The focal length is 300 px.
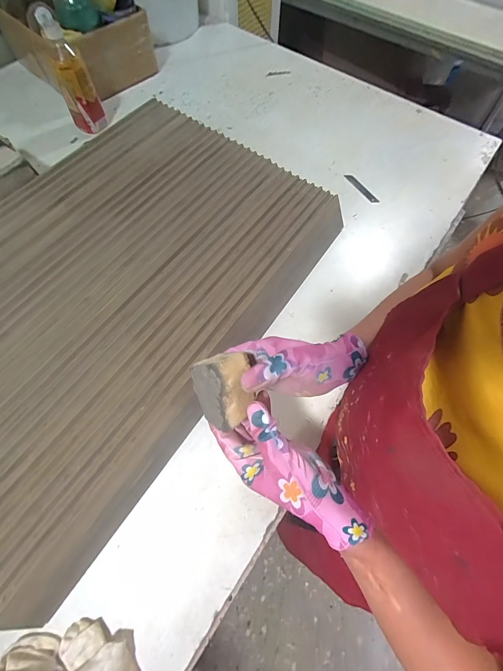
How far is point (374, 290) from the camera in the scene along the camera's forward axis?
0.584 meters

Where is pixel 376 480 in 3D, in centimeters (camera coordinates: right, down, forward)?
(9.1, 10.5, 22.0)

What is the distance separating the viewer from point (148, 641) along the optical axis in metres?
0.362

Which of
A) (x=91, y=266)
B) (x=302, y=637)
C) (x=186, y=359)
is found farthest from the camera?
(x=302, y=637)

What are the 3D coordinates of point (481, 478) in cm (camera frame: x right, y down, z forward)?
(12.8, 8.0, 16.9)

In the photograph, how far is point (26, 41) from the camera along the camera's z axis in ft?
2.279

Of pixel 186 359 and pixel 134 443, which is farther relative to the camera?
pixel 186 359

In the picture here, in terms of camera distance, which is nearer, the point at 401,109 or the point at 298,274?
the point at 298,274

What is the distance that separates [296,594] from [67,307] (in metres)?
1.229

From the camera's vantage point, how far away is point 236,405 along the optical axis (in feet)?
0.928

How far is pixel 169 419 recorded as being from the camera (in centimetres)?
41.3

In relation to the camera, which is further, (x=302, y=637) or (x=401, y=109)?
(x=302, y=637)

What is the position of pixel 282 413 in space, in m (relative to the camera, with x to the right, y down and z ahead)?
(0.049, 0.123, 0.481)

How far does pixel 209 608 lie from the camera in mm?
379

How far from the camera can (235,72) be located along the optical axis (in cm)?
87.1

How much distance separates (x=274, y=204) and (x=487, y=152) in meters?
0.604

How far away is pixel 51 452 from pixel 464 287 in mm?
469

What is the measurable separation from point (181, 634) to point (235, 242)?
0.552 metres

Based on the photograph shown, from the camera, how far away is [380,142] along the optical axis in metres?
0.767

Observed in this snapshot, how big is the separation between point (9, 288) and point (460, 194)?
2.999ft

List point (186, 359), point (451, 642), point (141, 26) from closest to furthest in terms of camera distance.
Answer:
point (451, 642) < point (186, 359) < point (141, 26)

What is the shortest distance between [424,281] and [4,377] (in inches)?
22.50

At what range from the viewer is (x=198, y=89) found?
32.13 inches
